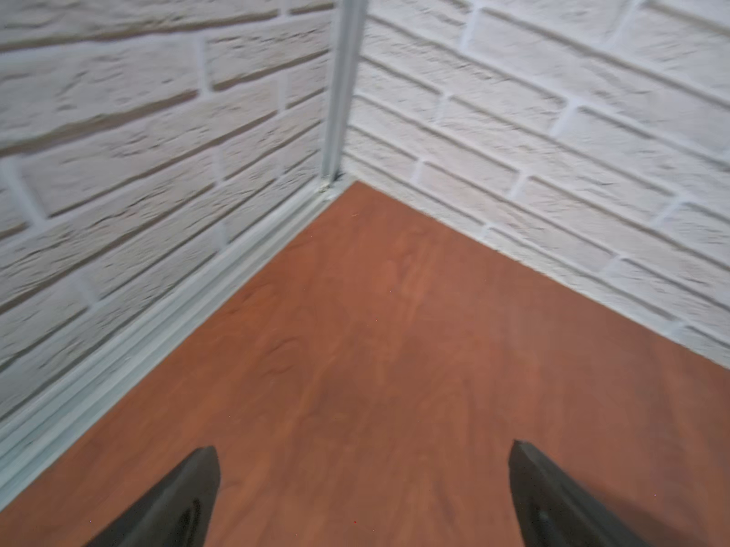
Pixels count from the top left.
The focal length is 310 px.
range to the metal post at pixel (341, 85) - 47 cm.
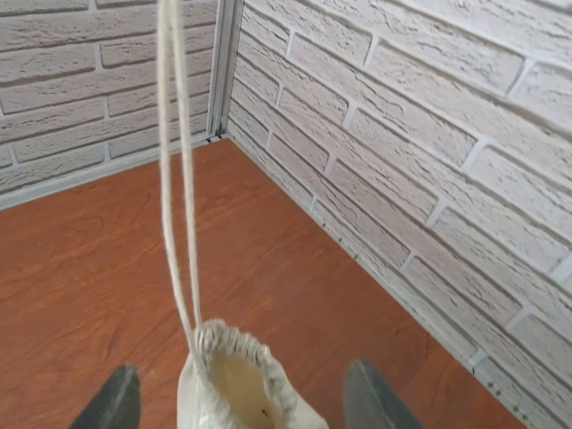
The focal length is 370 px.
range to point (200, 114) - 79 cm.
